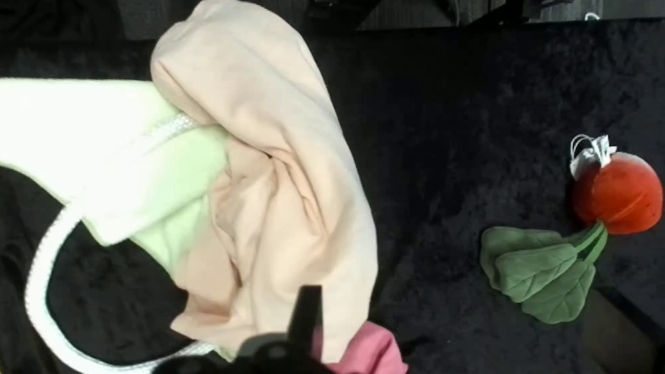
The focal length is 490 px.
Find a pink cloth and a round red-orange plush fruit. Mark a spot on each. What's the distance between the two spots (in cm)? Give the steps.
Pink cloth: pixel (371, 359), depth ≈ 44.8 cm
Round red-orange plush fruit: pixel (617, 194), depth ≈ 45.0 cm
Difference across the image ≈ 27.2 cm
Depth difference = 45.0 − 44.8 = 0.2 cm
Total distance = √(difference across the image² + depth difference²) = √(27.2² + 0.2²) = 27.2 cm
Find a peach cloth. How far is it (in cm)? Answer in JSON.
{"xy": [288, 239], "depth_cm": 35.2}
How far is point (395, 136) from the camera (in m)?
0.453
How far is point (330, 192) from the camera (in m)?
0.362
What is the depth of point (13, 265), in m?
0.387
